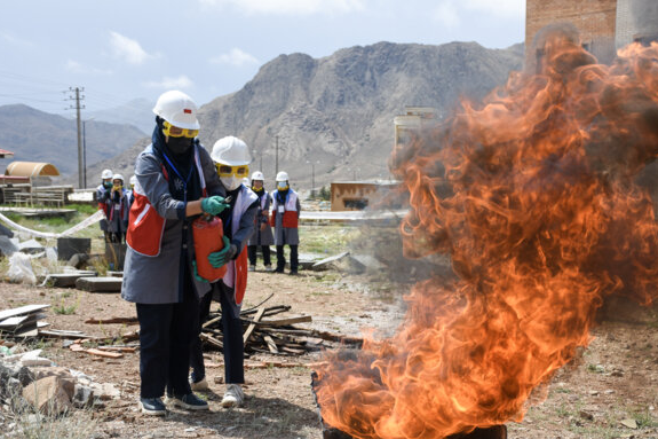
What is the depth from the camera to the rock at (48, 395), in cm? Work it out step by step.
Edges: (21, 394), (74, 394)
True size parallel to the image plane ~ 39.3 cm
Size in the image = 74 - 21 = 53 px
Focal length ~ 680 px
Depth = focal length * true size / size in the image = 680 * 39.3 / 53 = 504.2 cm
